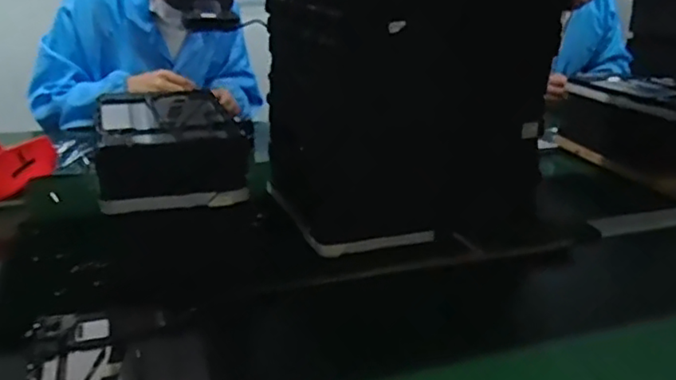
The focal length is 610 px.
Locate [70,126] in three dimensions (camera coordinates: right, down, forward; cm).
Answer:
(-55.7, -13.2, 128.0)

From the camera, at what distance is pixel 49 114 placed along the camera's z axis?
127.9cm

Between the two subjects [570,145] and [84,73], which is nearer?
[570,145]

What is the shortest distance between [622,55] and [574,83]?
66.6cm

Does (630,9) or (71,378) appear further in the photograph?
(630,9)

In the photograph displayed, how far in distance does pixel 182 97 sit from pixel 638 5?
183.2cm

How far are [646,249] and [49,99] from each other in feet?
3.771

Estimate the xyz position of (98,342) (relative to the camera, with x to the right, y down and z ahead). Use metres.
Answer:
(-0.217, 0.137, 0.556)

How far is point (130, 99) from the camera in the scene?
31.58 inches

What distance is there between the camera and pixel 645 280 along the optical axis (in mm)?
851

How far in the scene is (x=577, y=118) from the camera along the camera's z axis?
1.174 m

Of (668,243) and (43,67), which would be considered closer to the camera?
(668,243)

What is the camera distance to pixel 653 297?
2.766ft

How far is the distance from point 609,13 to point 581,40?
10.3 cm

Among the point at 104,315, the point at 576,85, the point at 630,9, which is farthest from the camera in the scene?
the point at 630,9

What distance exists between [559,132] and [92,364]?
989 millimetres

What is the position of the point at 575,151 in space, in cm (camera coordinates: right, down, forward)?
(44.1, -7.2, 114.3)

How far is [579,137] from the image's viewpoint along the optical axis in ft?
3.890

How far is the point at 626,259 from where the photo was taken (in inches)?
33.94

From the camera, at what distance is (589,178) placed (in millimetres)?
1128

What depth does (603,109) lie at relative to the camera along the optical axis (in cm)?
111.1

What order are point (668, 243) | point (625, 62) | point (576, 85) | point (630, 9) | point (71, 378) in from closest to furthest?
point (71, 378)
point (668, 243)
point (576, 85)
point (625, 62)
point (630, 9)

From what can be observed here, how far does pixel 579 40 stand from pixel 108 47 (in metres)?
1.222
